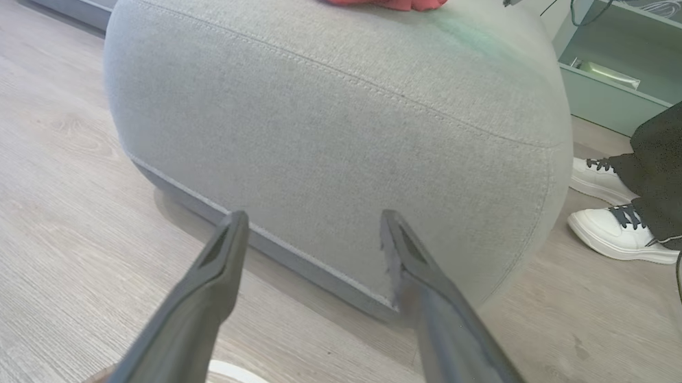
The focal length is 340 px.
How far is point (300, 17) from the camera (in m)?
0.335
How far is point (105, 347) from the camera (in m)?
0.387
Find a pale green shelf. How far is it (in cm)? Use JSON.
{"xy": [628, 74], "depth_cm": 136.8}
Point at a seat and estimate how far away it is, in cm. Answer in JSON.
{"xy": [333, 116], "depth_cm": 30.7}
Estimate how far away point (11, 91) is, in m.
0.747
